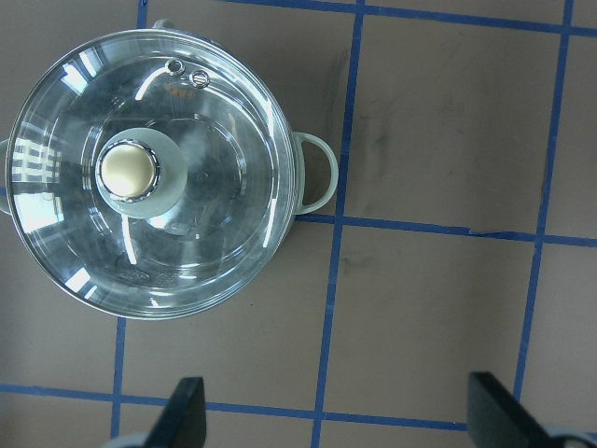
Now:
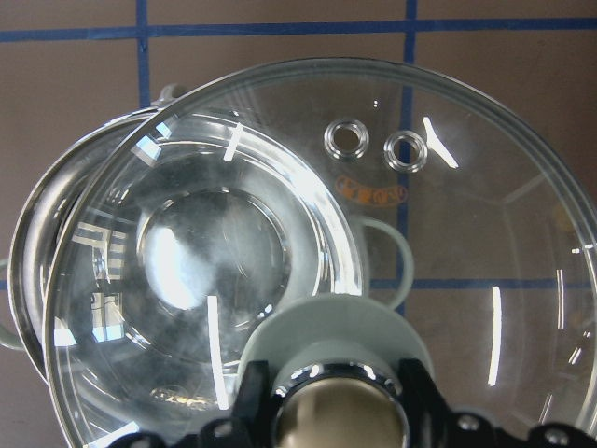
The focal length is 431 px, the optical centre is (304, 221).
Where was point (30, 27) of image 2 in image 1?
out of view
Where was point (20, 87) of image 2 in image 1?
[37, 22]
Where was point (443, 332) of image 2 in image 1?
[369, 264]
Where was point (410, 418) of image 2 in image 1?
on the gripper
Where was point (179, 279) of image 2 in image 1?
hidden
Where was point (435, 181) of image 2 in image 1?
[370, 136]
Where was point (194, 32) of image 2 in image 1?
out of view
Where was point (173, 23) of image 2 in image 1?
out of view
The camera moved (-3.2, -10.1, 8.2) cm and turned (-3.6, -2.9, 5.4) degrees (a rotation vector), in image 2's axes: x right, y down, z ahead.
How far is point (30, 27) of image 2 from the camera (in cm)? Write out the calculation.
Same point in image 1: out of view, so can't triangulate
Depth ≈ 39.4 cm
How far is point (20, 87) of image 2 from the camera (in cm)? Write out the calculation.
Same point in image 1: (37, 22)
Lens distortion: small
Corrected for the turn = (37, 22) rotated by (3.6, 2.9, -5.4) degrees = (41, 20)
Shift in y = 20 - 87 = -67 px
Pixels from centre = 20 - 221 = -201 px
Depth = (focal length · move down - pixels from centre · move ahead) / shift = (431 · (-10.1) - (-201) · 8.2) / (-67) = (-4353.1 - (-1648.2)) / (-67) = -2704.9 / (-67) = 40.4 cm
